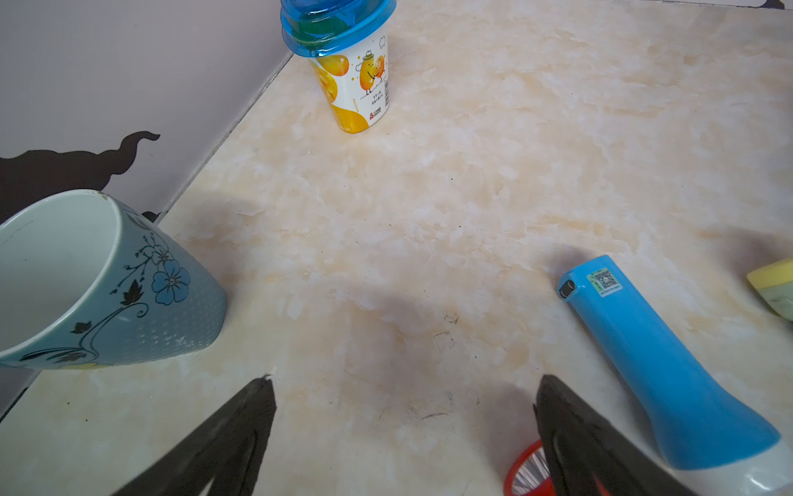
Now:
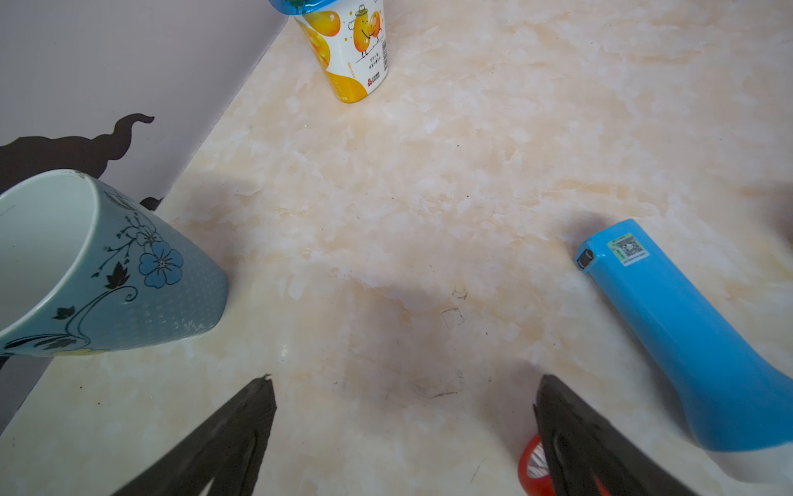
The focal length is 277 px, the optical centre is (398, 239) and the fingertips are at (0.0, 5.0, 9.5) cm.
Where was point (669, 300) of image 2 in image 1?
[639, 330]
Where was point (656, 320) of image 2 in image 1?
[629, 348]
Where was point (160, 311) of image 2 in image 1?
[165, 327]
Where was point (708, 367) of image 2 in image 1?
[674, 392]
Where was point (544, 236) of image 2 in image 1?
[529, 267]
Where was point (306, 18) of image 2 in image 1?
[319, 60]
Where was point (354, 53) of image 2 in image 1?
[360, 90]
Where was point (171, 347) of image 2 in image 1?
[166, 363]
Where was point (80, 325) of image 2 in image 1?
[93, 340]
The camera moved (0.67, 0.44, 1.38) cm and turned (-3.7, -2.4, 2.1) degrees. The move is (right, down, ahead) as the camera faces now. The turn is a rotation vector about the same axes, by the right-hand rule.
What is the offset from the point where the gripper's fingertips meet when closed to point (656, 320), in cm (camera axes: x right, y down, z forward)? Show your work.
Match in image 1: (629, 348)
Lens distortion: small
Without the rotation = (629, 348) rotated by (3.7, 2.4, -2.1) degrees = (647, 323)
Parallax in x = 647 − 656 = -9 px, too small to triangulate
Depth by eye ≈ 14.5 cm
Right of the camera ≈ 13.5 cm
Down from the camera ≈ 4.0 cm
Offset = (right, down, depth) − fingertips = (13.5, 4.0, 14.5) − (0.0, 5.0, 9.5) = (13.5, -1.0, 5.0) cm
Would closing now pinch that exact spot? no
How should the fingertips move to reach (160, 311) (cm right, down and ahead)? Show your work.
Match in image 1: (165, 327)
Lens distortion: small
Without the rotation = (165, 327) rotated by (3.7, 2.4, -2.1) degrees = (191, 313)
Parallax in x = 191 − 160 = 31 px
Pixels from centre = 191 − 398 = -207 px
Depth = (focal length × move right − pixels from centre × move ahead) / parallax = (277 × 0.67 − (-207) × 1.38) / 31 = (185.59 − (-285.66)) / 31 = 471.25 / 31 = 15.2 cm
Right of the camera ≈ -13.2 cm
Down from the camera ≈ 3.7 cm
Offset = (right, down, depth) − fingertips = (-13.2, 3.7, 15.2) − (0.0, 5.0, 9.5) = (-13.2, -1.3, 5.7) cm
Would closing now pinch that exact spot? no
